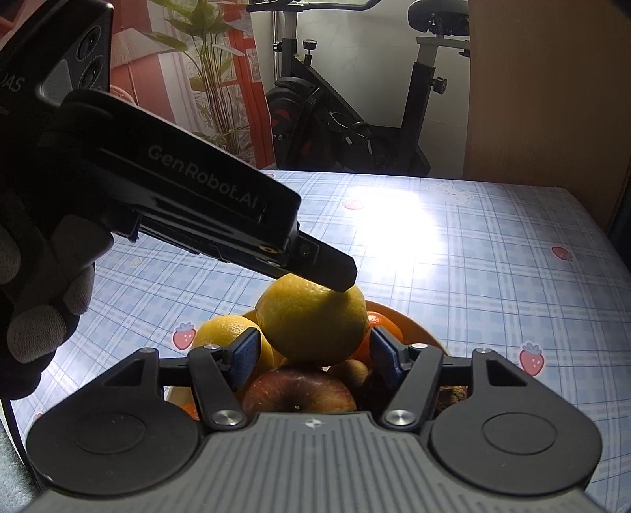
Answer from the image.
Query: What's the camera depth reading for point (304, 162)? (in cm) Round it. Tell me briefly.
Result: 123 cm, roughly.
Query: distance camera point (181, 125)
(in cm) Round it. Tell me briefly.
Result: About 87 cm.
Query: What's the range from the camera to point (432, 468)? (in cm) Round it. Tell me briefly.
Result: Around 4 cm.
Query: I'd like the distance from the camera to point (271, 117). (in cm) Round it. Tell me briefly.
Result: Its depth is about 120 cm.
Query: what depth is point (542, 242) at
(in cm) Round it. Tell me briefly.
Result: Looks like 26 cm.
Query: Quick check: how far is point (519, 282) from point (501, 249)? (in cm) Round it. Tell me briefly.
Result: It comes to 5 cm.
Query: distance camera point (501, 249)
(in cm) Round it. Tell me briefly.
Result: About 26 cm.
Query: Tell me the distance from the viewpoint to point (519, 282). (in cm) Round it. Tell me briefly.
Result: I'd estimate 23 cm.
